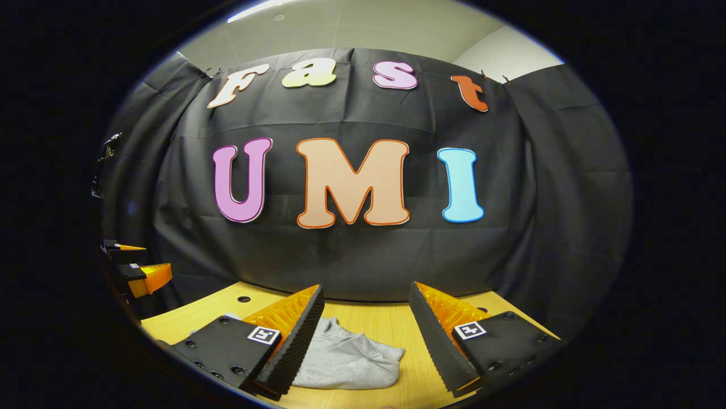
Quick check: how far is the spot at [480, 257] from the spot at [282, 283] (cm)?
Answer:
76.3 centimeters
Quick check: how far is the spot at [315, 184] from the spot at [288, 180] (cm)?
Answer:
9.6 centimeters
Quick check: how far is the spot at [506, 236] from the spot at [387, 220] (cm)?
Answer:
51.9 centimeters
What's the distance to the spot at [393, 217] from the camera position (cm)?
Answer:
59.5 centimeters
